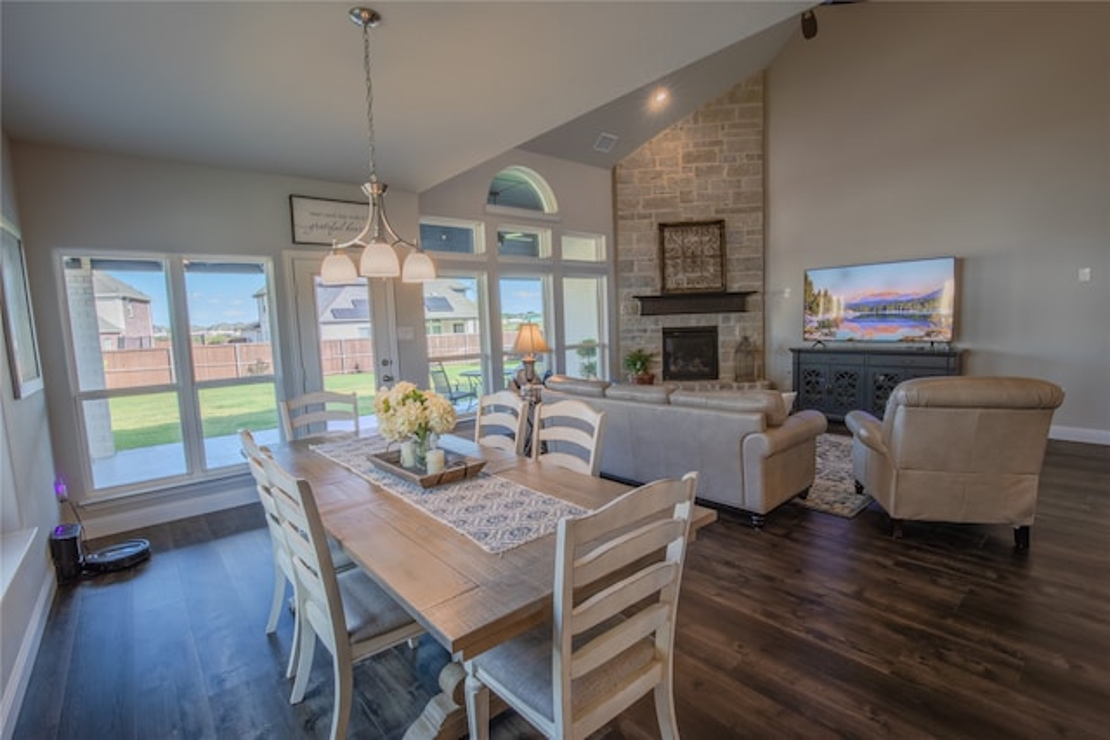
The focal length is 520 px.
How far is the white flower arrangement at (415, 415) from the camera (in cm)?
210.5
